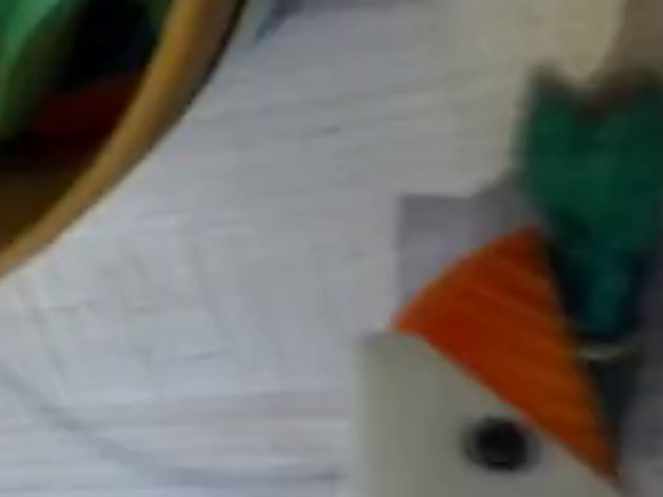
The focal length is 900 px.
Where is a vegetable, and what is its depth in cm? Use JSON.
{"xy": [599, 202], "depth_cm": 19.1}
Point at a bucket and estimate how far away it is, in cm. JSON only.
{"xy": [194, 63], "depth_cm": 10.8}
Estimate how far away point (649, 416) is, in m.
0.218
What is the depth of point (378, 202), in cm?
20.7
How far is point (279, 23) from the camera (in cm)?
19.5
